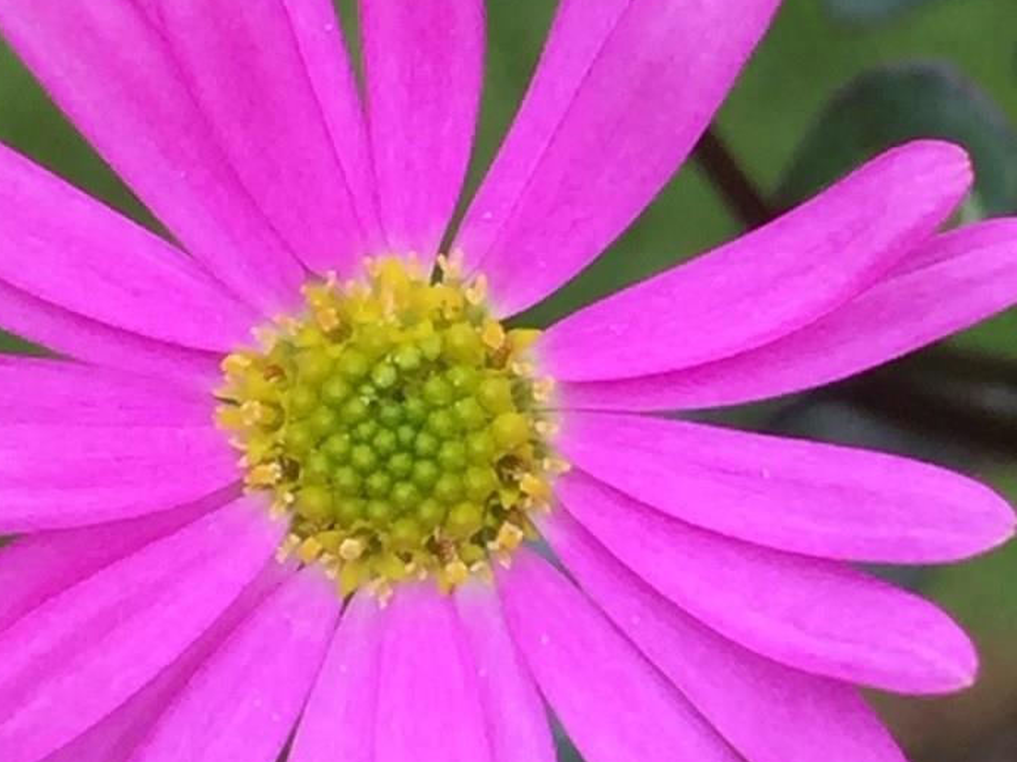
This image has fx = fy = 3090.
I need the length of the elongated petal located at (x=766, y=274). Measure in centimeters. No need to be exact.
About 1cm, I think.
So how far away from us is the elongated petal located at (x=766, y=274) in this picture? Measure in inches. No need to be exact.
About 3in from the camera.
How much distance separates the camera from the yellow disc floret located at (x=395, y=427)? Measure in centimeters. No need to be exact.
8cm.
